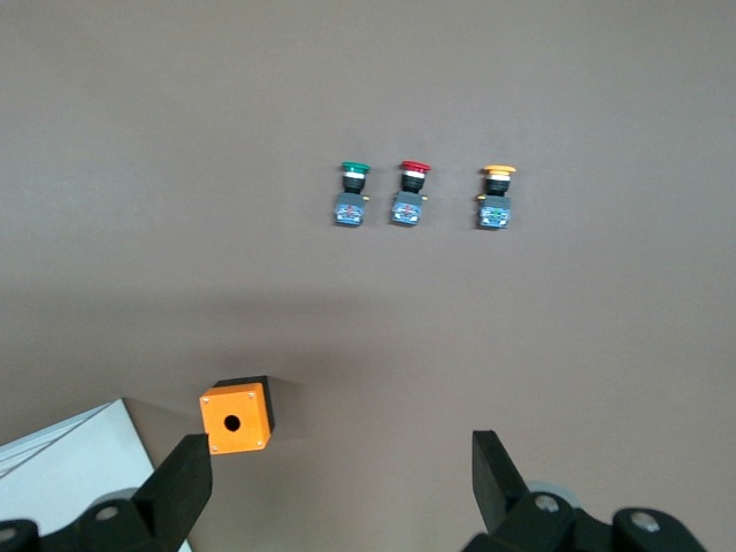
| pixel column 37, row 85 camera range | 23 inches. |
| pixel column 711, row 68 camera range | 22 inches. |
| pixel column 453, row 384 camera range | 24 inches. |
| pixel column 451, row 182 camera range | 23 inches. |
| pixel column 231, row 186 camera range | 23 inches. |
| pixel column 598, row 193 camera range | 23 inches. |
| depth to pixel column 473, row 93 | 22 inches. |
